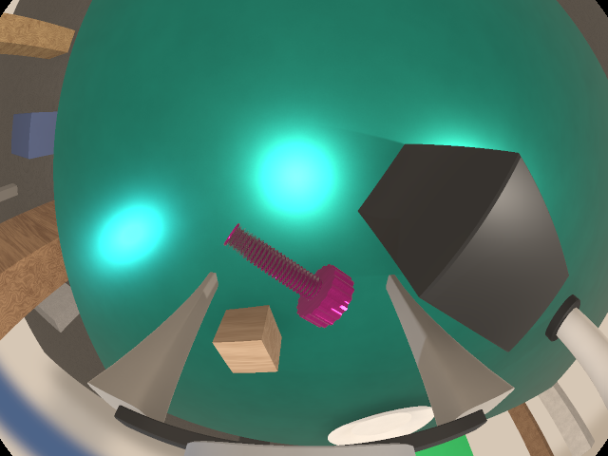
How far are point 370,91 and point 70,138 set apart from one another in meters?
0.25

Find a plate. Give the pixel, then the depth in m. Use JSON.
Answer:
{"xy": [382, 426], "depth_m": 0.256}

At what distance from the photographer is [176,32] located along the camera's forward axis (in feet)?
0.32

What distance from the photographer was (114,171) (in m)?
0.13

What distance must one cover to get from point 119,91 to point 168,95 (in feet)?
0.17

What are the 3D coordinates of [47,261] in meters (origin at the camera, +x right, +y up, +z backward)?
(-1.329, -0.175, -0.647)

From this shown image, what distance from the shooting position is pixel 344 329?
176 millimetres

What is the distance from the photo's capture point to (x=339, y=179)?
135mm

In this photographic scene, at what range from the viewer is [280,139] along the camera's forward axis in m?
0.13

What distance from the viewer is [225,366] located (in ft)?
0.65

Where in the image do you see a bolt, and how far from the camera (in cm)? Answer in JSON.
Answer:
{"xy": [316, 291], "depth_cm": 13.3}

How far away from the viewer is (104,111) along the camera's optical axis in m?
0.12

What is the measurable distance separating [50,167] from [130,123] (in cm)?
190.0

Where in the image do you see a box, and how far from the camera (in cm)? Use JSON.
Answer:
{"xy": [470, 236], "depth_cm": 5.1}

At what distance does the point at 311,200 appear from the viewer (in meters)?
0.14

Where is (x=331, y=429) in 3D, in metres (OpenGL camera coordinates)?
(0.042, -0.316, -0.261)

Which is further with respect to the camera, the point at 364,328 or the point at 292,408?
the point at 292,408

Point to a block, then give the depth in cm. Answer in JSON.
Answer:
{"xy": [249, 340], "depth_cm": 13.4}

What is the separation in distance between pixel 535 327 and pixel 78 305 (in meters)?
0.65

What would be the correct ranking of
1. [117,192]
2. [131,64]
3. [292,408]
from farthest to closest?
1. [292,408]
2. [117,192]
3. [131,64]

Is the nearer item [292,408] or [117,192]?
[117,192]
